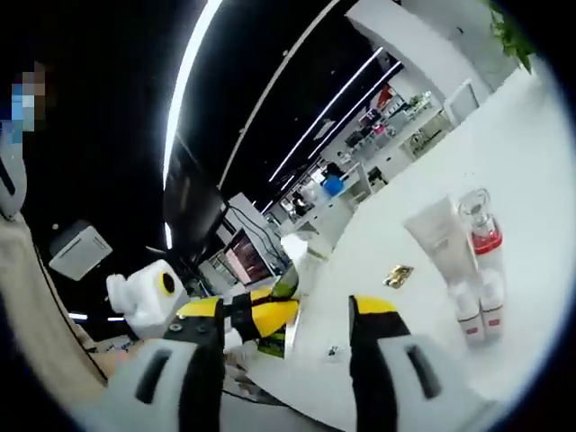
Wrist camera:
The distance between the lens and the spot at pixel (152, 126) is 1.6 m.
In camera coordinates, the spot at pixel (206, 132) has a depth of 2.5 m.
Measured from the camera, the farther of the white tube at (441, 238) and the spot at pixel (391, 121) is the spot at pixel (391, 121).
The depth of the spot at pixel (136, 146) is 1.6 m.
Seen from the camera, the spot at pixel (376, 242) lies at a depth of 0.6 m.
Between the spot at pixel (194, 187) and the spot at pixel (205, 85), the one closer to the camera is the spot at pixel (194, 187).
